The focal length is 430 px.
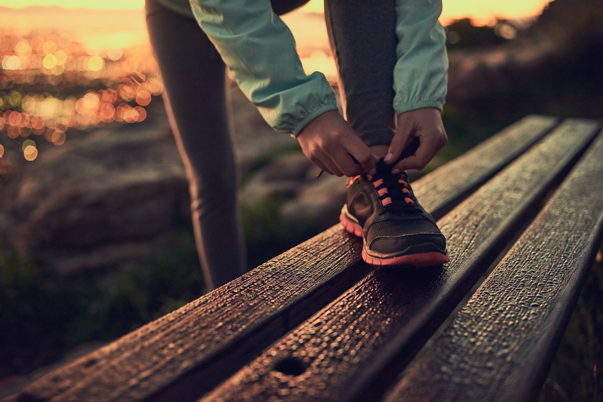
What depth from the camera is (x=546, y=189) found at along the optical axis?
4.57ft

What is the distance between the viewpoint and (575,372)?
1.22m

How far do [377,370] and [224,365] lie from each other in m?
0.21

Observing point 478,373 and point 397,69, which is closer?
point 478,373

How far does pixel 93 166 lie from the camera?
278 centimetres

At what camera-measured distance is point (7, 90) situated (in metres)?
5.95

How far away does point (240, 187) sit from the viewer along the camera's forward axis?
3289mm

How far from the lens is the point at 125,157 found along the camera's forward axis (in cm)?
300

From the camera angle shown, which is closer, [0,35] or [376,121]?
[376,121]

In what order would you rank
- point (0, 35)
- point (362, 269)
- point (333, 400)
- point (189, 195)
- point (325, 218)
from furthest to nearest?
point (0, 35)
point (189, 195)
point (325, 218)
point (362, 269)
point (333, 400)

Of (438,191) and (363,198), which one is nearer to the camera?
(363,198)

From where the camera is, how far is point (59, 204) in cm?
250

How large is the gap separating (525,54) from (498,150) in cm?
294

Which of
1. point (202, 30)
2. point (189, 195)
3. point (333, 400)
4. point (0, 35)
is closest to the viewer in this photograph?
point (333, 400)

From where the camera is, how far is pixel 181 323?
2.21 feet

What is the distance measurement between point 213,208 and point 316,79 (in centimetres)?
63

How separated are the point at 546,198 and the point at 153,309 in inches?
82.0

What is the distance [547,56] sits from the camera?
419cm

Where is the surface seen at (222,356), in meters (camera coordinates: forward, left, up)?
(0.61, 0.11, -0.22)

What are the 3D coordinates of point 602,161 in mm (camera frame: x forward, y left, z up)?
(1693, -1177, 156)

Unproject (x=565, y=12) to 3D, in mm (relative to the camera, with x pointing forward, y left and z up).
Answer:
(4844, -2946, 2112)

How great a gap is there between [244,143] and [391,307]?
3.45 meters

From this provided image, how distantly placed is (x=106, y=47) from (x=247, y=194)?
12.6 metres
